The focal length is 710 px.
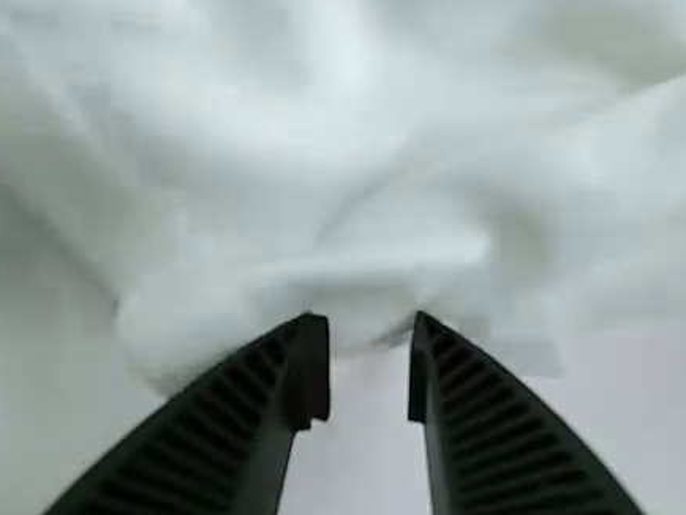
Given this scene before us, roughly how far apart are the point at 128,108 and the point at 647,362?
0.121 metres

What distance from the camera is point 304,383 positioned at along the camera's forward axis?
0.415 ft

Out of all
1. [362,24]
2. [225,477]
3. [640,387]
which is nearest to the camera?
[225,477]

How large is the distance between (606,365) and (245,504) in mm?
95

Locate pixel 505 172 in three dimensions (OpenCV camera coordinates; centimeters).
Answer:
(3.1, -1.6, 13.6)

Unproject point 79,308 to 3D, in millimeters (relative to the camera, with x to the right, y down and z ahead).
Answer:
(-54, 10, 148)

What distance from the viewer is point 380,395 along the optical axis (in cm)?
16.1

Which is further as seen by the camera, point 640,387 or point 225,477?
point 640,387

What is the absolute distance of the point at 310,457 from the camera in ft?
0.560

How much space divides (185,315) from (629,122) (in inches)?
3.75

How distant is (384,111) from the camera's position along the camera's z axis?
136mm

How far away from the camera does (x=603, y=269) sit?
0.149 metres

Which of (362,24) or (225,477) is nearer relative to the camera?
(225,477)

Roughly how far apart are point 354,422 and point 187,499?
0.248 ft

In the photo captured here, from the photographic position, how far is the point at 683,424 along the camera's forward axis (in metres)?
0.167

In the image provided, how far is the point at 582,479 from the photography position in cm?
9.4

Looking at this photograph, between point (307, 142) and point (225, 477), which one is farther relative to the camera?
point (307, 142)

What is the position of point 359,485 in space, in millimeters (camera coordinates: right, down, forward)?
(4, 55, 175)

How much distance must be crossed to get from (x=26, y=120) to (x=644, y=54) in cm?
11.2

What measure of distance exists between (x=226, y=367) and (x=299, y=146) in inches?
1.72

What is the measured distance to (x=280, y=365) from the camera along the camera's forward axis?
124 mm

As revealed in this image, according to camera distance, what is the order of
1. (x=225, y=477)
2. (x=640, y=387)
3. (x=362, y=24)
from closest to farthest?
(x=225, y=477), (x=362, y=24), (x=640, y=387)

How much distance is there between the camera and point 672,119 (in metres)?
0.135
